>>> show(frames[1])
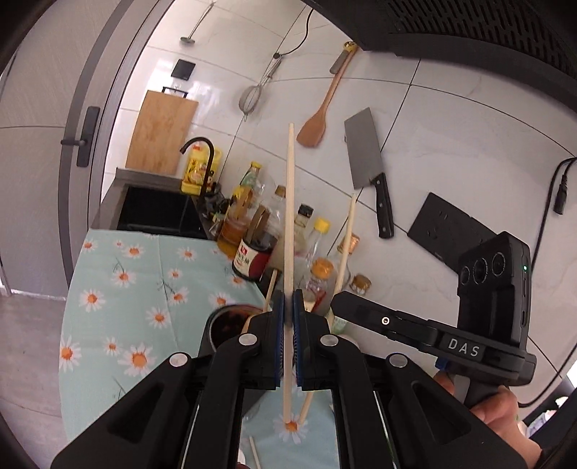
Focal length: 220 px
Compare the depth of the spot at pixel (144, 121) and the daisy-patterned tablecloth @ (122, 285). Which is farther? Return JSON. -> {"estimate": "spot at pixel (144, 121)"}
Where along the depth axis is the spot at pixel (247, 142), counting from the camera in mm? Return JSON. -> {"estimate_mm": 885}
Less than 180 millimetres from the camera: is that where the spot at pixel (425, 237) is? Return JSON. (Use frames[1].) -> {"estimate": false}
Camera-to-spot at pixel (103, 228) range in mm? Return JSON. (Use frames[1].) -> {"estimate_mm": 468}
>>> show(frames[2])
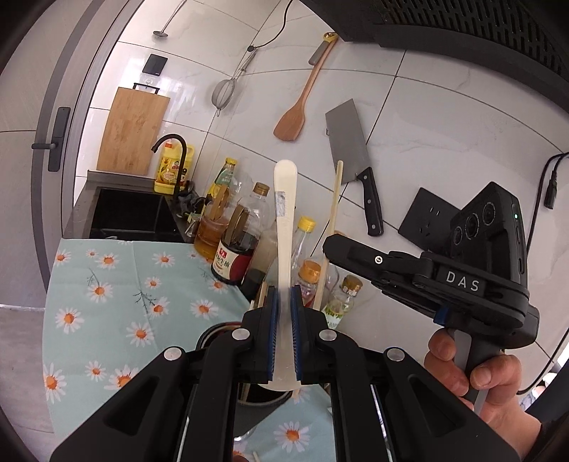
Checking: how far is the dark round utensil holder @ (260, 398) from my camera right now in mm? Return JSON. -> {"estimate_mm": 161}
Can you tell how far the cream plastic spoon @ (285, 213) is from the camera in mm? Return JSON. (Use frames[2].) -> {"estimate_mm": 130}
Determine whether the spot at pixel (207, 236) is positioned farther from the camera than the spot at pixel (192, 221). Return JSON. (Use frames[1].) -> {"estimate": false}
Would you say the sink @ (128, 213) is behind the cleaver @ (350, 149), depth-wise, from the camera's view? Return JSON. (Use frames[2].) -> {"estimate": true}
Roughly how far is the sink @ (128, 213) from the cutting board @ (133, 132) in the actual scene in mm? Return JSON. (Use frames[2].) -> {"estimate_mm": 359}
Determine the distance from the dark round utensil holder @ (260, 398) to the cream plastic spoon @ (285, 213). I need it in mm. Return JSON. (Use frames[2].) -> {"estimate_mm": 166}
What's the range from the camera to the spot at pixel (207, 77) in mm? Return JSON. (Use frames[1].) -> {"estimate_mm": 748}
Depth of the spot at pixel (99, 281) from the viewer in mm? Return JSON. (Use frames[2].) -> {"estimate_mm": 329}
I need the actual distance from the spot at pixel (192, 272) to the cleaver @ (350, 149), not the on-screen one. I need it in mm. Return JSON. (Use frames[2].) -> {"estimate_mm": 467}
